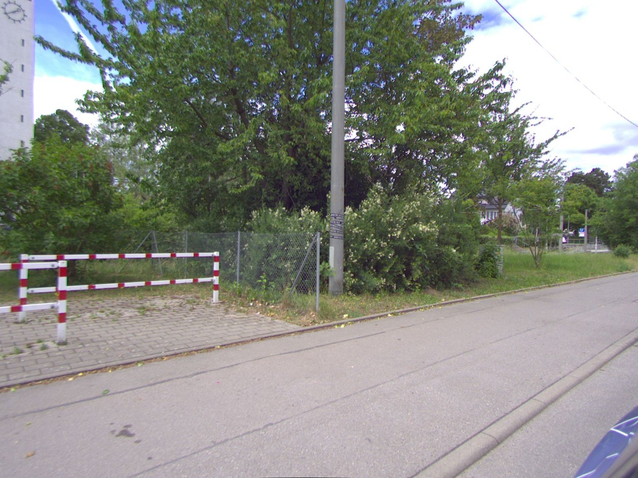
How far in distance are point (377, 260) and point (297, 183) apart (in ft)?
13.9

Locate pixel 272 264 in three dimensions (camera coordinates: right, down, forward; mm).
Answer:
(-1014, 524, 8505)

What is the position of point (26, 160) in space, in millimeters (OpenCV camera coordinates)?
(-5452, -1401, 7185)

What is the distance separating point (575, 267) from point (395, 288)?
11617 millimetres

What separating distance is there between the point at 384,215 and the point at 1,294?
7.79 metres

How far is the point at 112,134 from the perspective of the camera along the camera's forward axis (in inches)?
389

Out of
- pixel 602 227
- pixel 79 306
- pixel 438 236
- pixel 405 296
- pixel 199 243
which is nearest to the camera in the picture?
pixel 79 306

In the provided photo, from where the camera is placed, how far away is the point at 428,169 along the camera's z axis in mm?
10754

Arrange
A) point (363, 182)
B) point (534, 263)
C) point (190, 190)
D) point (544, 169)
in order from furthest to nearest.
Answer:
point (544, 169) > point (534, 263) > point (363, 182) > point (190, 190)

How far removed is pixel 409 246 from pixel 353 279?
148 cm

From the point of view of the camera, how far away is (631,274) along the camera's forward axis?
55.2 feet

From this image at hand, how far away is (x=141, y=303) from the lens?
6955 millimetres

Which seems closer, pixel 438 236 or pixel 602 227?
pixel 438 236

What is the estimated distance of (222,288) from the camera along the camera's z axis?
28.2ft

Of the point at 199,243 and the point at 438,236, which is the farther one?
the point at 199,243

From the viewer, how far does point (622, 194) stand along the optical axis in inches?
1259

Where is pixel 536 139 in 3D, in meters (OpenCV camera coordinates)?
(10.08, -4.46, 18.68)

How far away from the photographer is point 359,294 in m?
8.76

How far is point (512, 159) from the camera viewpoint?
64.7 ft

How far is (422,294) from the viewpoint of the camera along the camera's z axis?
8.64 m

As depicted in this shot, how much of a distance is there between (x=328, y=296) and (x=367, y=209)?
2.21 meters

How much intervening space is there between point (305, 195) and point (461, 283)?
5480 mm

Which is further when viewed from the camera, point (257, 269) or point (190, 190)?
point (190, 190)
